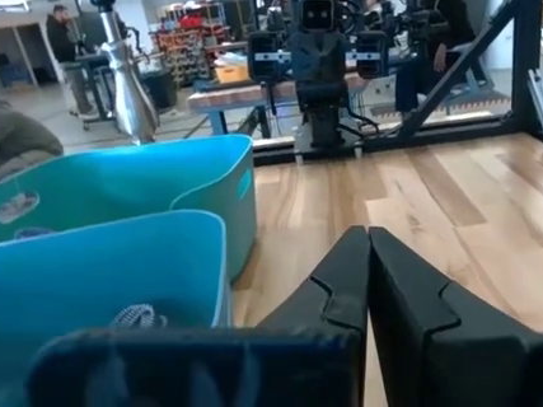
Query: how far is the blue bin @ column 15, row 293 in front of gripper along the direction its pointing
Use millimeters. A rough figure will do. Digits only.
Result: 158
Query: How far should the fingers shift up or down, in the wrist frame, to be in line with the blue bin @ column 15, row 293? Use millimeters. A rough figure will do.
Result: 125 down
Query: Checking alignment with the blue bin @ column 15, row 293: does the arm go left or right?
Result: left
